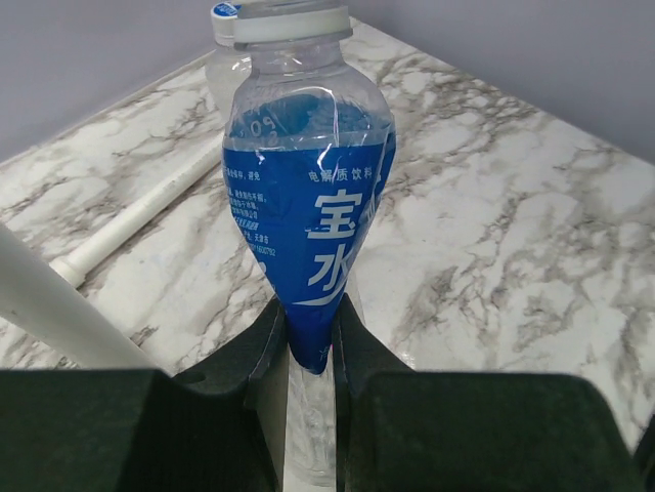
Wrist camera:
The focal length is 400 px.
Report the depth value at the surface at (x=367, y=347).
About 9.3 cm
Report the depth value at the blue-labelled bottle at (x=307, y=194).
About 10.2 cm
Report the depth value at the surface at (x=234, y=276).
About 41.9 cm
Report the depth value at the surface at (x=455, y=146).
About 52.1 cm
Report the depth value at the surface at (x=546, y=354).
About 37.2 cm
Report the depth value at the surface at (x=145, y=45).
About 57.3 cm
